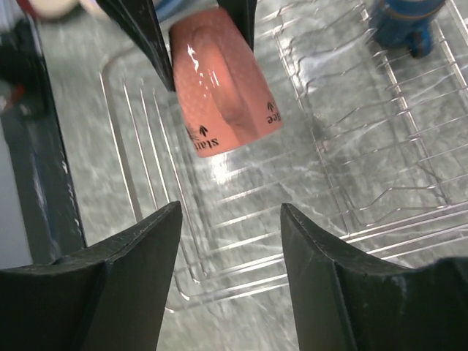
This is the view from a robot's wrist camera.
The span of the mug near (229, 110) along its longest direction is 8.7 centimetres.
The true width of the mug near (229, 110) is 5.8 centimetres.
